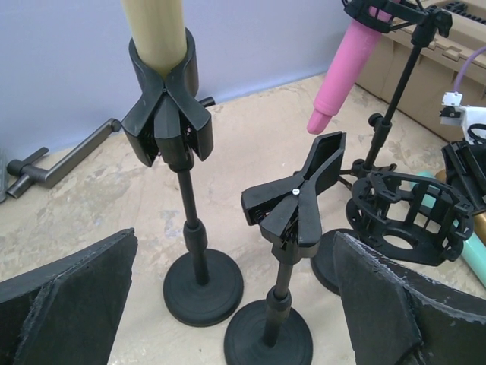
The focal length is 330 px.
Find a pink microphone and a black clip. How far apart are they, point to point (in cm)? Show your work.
Pink microphone: at (360, 39), depth ≈ 32.6 cm
Black clip: at (277, 201), depth ≈ 19.1 cm
Difference across the image ≈ 18.1 cm
Depth difference = 32.6 - 19.1 = 13.5 cm
Distance = √(difference across the image² + depth difference²) = √(18.1² + 13.5²) = 22.6 cm
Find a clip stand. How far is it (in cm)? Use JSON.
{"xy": [168, 119], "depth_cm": 19.6}
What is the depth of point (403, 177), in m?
0.30
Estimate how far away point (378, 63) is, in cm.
73.6
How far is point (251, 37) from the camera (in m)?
0.72
